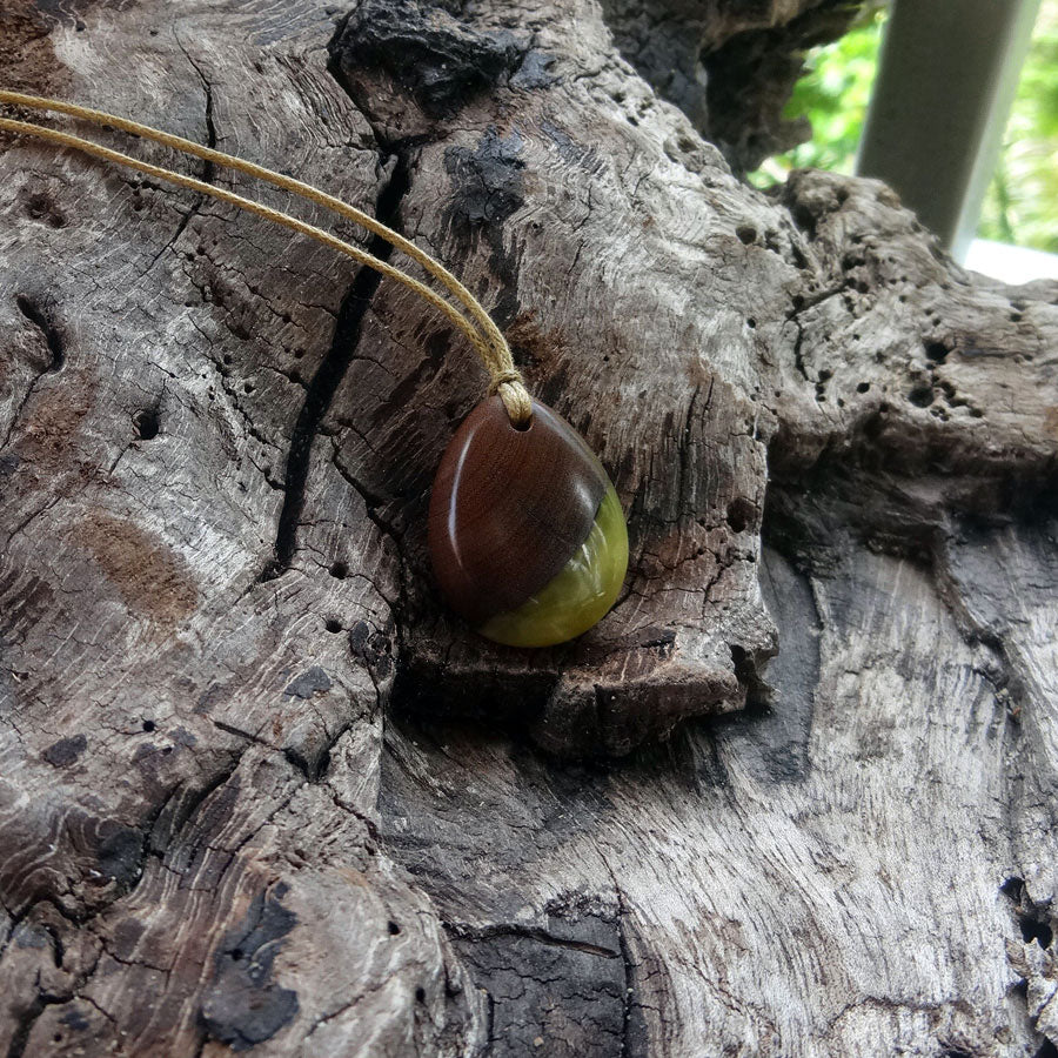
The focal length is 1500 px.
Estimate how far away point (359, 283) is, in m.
0.223
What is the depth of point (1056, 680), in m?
0.228
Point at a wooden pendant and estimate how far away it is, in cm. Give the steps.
Pixel: (526, 528)
Endpoints: (493, 396), (554, 641)
Apparent size = √((554 − 493)² + (641 − 396)²) = 252 px
True size ≈ 3.5 cm
Distance = focal length × true size ÷ apparent size = 1500 × 3.5 ÷ 252 = 20.8 cm
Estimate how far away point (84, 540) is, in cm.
19.1
